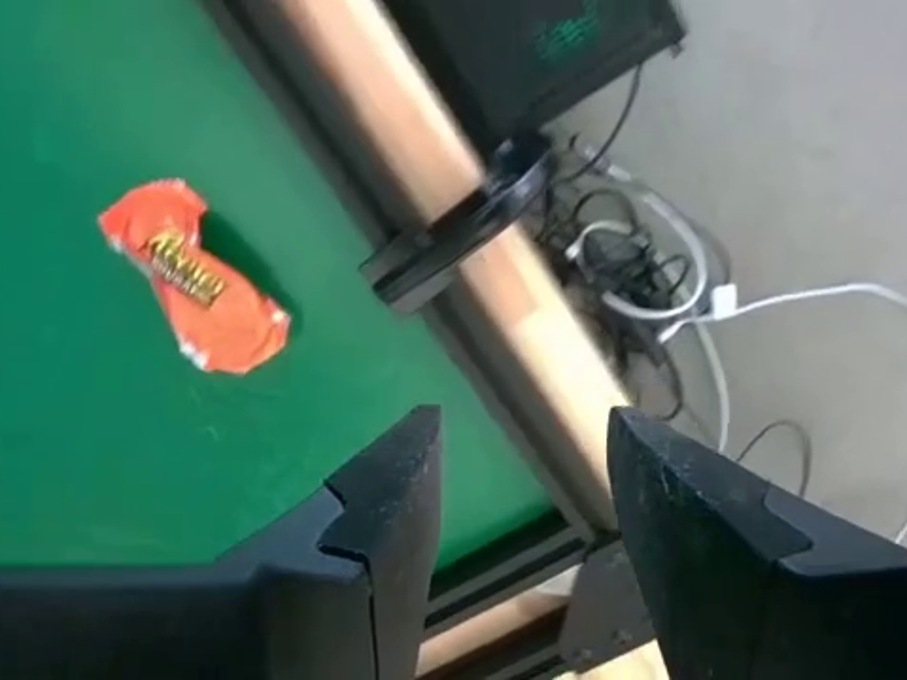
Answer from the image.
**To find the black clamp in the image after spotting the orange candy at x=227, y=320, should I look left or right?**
right

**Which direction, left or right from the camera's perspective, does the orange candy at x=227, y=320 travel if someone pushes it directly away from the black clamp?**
left

